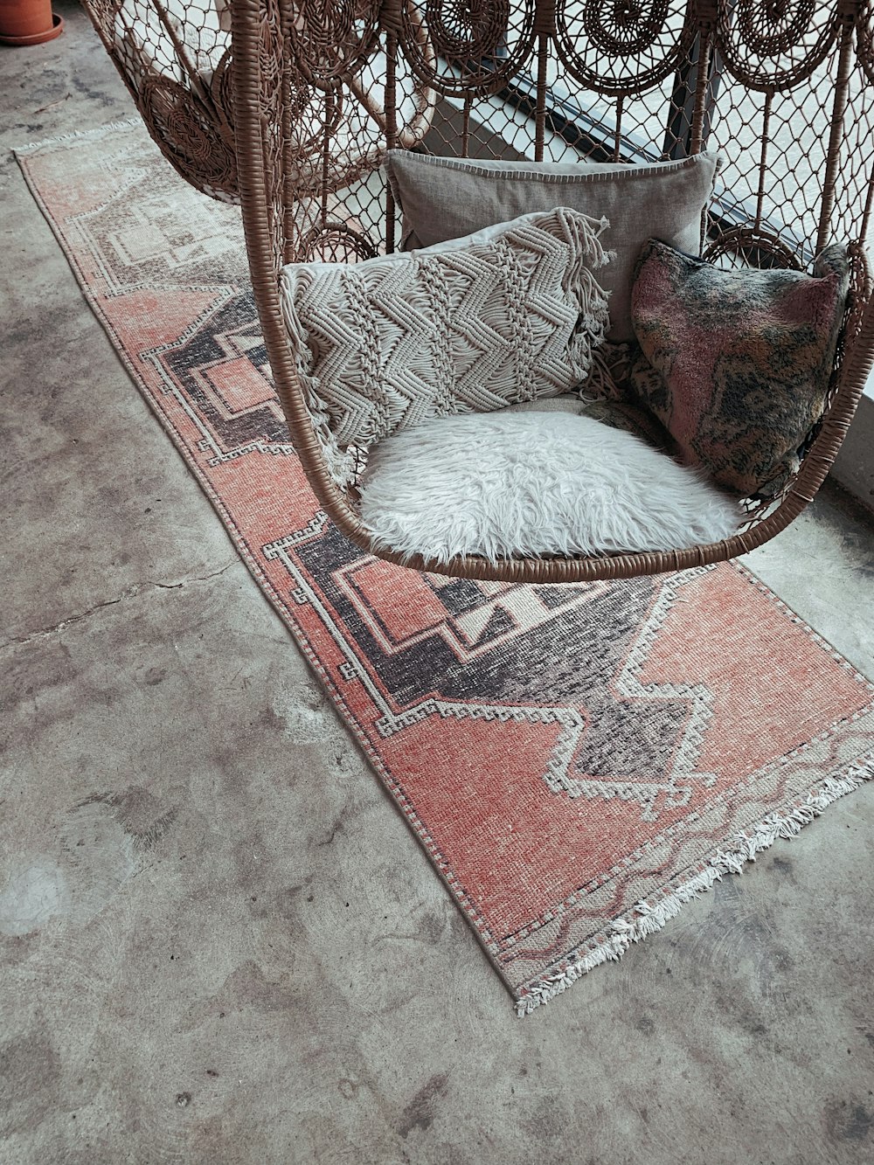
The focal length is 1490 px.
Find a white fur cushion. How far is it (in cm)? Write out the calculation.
Location: (533, 489)
Edge pixels: (365, 482), (739, 507)
Span in pixels = √((739 - 365)² + (507 - 482)²) = 375 px
True span ≈ 49.6 cm
Depth = focal length · true span / span in pixels = 1490 · 49.6 / 375 = 197.1 cm
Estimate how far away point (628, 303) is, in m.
2.163
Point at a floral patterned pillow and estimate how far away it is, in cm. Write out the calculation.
Location: (736, 360)
Edge pixels: (717, 266), (764, 495)
Span in pixels = √((764 - 717)² + (495 - 266)²) = 234 px
True span ≈ 31.3 cm
Depth = focal length · true span / span in pixels = 1490 · 31.3 / 234 = 199.3 cm
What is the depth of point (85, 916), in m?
2.003
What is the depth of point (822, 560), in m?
2.427
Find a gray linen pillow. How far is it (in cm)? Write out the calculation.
Location: (549, 188)
Edge pixels: (393, 190), (701, 218)
Span in pixels = √((701 - 393)² + (218 - 190)²) = 309 px
True span ≈ 44.0 cm
Depth = focal length · true span / span in pixels = 1490 · 44.0 / 309 = 212.2 cm
